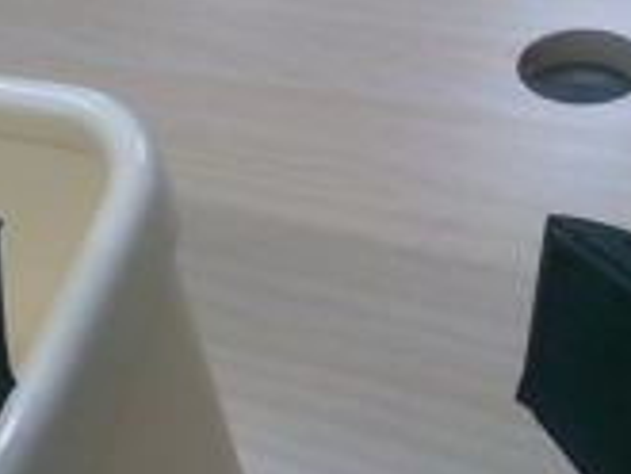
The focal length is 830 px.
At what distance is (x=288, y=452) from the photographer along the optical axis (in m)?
0.26

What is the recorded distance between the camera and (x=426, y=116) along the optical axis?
35.2 cm

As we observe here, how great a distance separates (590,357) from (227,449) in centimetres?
13.0

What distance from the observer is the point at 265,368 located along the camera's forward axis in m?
0.28

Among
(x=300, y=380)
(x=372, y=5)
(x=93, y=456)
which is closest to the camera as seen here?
(x=93, y=456)

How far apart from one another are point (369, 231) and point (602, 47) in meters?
0.14

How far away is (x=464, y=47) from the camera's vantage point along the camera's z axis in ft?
1.24

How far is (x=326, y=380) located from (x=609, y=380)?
0.19m

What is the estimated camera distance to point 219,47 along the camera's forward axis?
402mm

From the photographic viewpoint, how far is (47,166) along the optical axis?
166mm

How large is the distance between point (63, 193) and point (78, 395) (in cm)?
6.6

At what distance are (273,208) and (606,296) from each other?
0.799 ft

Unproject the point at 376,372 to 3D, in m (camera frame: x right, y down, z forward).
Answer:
(0.019, 0.044, 0.276)

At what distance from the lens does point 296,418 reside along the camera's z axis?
0.878 ft

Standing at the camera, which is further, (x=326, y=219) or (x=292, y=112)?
(x=292, y=112)

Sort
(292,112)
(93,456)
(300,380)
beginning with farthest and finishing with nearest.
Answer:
(292,112) > (300,380) > (93,456)

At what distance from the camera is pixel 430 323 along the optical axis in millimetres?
286

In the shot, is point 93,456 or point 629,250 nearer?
point 629,250

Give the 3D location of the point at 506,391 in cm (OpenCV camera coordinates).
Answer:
(5.7, 4.7, 26.7)

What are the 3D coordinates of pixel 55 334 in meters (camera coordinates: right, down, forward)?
(-0.038, 0.014, 0.116)

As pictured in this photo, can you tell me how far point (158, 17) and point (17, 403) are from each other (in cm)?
35.3

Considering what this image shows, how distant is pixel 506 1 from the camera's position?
1.297 feet
